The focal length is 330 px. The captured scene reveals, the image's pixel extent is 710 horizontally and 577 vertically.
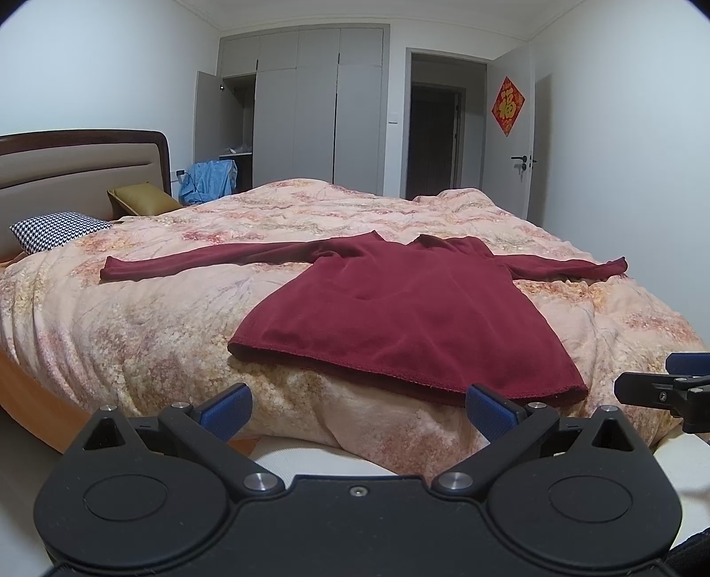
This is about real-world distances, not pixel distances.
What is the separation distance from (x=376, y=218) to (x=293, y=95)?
2464mm

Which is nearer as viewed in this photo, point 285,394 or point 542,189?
point 285,394

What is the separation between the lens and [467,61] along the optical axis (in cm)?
256.4

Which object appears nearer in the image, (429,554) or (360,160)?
(429,554)

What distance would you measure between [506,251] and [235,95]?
12.246 feet

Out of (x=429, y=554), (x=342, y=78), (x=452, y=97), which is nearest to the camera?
(x=429, y=554)

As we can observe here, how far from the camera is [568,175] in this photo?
2128mm

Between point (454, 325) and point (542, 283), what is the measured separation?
1.026 ft

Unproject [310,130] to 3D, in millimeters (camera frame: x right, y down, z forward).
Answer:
(-481, -1712, 2868)

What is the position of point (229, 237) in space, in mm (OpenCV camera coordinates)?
(-335, -180, 795)

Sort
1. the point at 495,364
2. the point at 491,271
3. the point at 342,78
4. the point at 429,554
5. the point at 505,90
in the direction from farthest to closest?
1. the point at 342,78
2. the point at 505,90
3. the point at 491,271
4. the point at 495,364
5. the point at 429,554

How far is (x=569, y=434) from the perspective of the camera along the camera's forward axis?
8.3cm

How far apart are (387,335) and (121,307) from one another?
0.391 m

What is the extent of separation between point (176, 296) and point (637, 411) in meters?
0.585

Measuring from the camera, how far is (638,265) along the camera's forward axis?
1.458m

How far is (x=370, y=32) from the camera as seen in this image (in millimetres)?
2449

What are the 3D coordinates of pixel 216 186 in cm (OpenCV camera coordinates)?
(-125.4, -106.0, 258.8)

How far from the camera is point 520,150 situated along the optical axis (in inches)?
89.17

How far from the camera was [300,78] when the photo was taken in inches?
104.94

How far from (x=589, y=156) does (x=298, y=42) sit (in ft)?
9.314

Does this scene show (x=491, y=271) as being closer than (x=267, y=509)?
No

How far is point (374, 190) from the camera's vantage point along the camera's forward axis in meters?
3.093

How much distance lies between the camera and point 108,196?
1.418m
